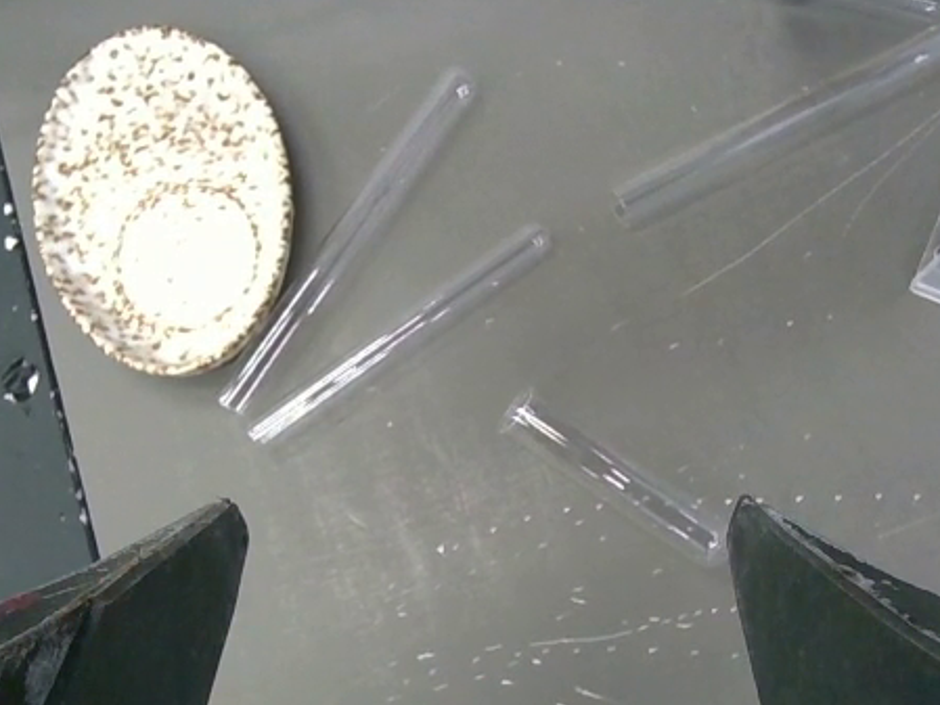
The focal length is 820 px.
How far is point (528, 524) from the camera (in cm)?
32.5
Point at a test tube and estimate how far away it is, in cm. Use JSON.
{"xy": [689, 176], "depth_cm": 35.1}
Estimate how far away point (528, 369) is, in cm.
33.8
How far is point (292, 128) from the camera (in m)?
0.368
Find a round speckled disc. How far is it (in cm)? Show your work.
Location: (160, 176)
Opposite edges: (36, 215), (290, 187)
Size in pixels = √((290 − 36)² + (215 − 187)²) = 256 px
Physical size ≈ 11.5 cm
Distance from the camera = focal length × physical size ÷ size in pixels = 820 × 11.5 ÷ 256 = 36.8 cm
